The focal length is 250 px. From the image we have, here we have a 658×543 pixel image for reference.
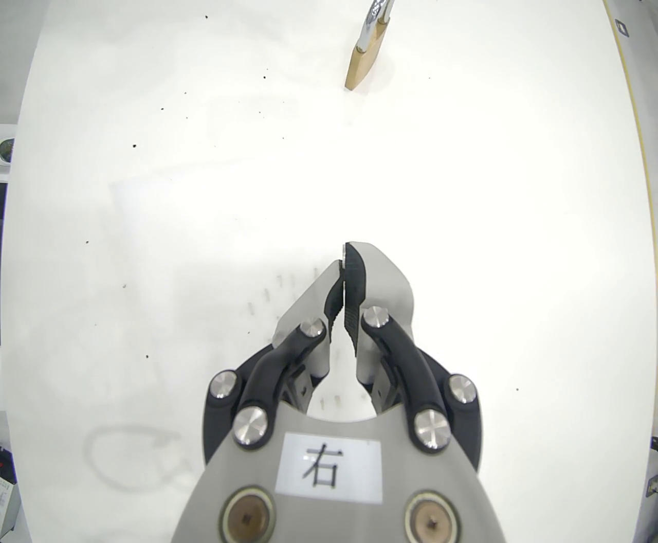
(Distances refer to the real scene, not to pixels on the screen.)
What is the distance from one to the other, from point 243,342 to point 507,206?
23.2 centimetres

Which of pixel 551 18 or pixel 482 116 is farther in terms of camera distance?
pixel 551 18

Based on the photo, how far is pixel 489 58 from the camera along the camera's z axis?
215 millimetres

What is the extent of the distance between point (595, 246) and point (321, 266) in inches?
10.00

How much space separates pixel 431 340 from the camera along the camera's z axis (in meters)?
0.185

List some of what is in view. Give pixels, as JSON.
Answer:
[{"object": "key", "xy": [344, 251]}]

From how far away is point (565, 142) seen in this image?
0.222m

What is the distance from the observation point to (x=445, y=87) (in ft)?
0.673

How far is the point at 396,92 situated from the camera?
197 mm

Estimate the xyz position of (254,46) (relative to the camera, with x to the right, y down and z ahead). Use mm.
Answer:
(-67, -165, 183)

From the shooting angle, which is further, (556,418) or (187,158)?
(556,418)

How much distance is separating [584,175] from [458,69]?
0.512 feet

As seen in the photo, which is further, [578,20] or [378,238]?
[578,20]

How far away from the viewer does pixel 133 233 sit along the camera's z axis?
159 millimetres

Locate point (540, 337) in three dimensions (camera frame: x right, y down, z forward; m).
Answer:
(0.170, 0.069, 0.201)

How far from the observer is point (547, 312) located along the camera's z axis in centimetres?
20.4

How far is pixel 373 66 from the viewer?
0.644 feet

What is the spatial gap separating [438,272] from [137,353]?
221 millimetres
